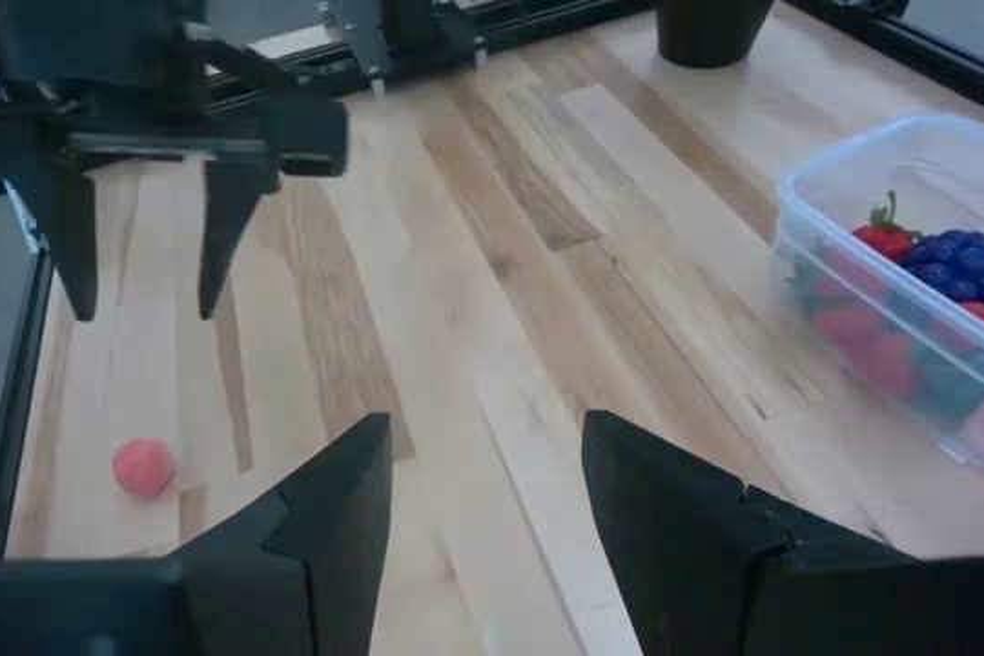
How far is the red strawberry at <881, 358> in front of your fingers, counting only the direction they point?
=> 179 millimeters.
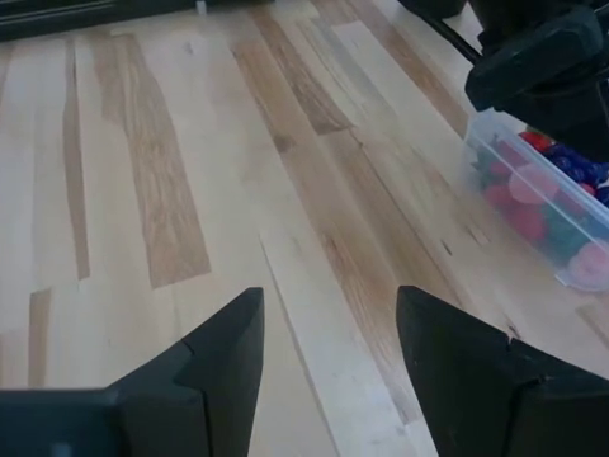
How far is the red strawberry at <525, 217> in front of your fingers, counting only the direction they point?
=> 202 millimeters.
